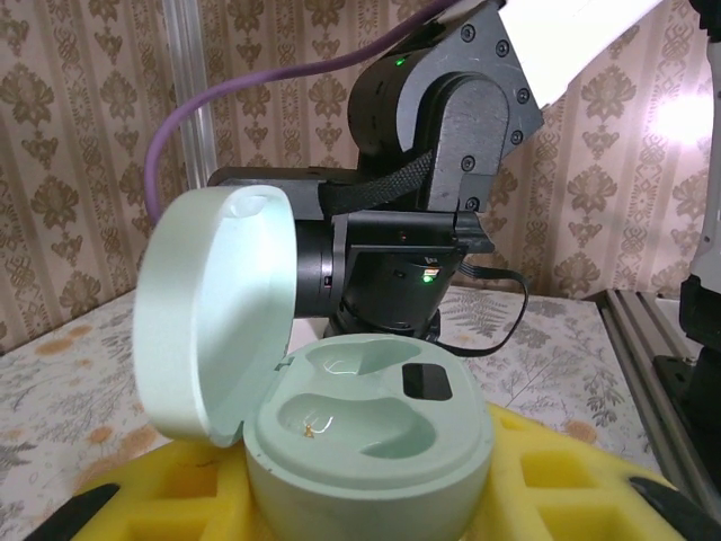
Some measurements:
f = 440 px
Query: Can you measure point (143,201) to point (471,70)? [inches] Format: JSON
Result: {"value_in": 27.2}
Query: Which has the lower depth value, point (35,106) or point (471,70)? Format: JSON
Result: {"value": "point (471,70)"}
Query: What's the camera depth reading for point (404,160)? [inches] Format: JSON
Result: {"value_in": 7.3}
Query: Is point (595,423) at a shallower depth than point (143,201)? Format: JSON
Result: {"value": true}
